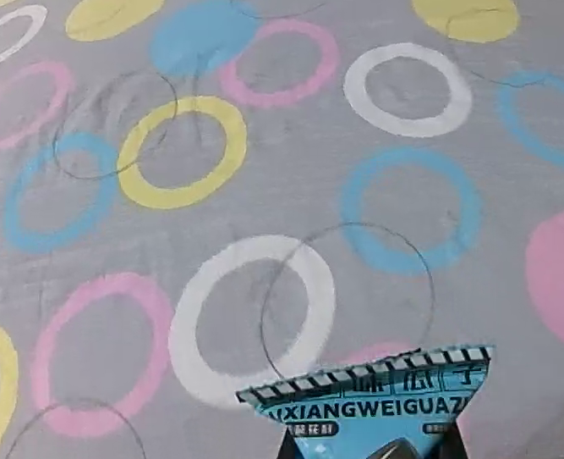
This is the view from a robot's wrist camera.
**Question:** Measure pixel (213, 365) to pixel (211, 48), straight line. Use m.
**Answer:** 0.280 meters

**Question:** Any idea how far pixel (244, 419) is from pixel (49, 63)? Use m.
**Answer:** 0.385 meters

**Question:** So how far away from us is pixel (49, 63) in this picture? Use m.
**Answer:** 0.457 meters

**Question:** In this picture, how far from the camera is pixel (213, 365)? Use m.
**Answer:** 0.297 meters

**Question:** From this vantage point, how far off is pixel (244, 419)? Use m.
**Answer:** 0.280 meters

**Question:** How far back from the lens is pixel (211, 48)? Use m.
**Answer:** 0.442 meters

